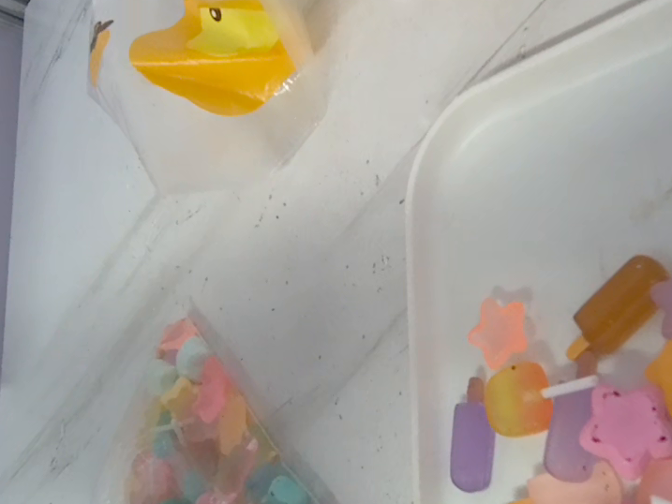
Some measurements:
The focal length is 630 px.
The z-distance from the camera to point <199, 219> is 376 millimetres.
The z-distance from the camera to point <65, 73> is 594 millimetres.
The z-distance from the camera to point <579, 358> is 179 millimetres.
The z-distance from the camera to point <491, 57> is 231 millimetres.
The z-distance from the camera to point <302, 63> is 303 millimetres.
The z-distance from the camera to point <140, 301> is 420 millimetres.
